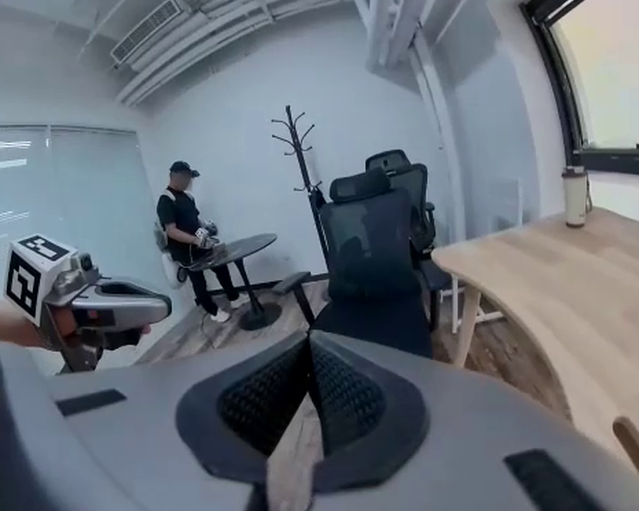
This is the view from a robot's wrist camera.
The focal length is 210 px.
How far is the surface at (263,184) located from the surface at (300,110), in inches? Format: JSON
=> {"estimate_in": 32.7}
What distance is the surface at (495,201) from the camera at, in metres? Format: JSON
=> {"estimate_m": 1.043}
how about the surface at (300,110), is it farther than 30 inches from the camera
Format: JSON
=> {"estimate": true}
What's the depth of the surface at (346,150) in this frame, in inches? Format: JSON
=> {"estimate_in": 70.3}
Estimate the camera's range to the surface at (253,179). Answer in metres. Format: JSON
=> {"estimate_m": 2.014}
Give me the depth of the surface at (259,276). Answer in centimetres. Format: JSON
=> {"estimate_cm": 250.4}
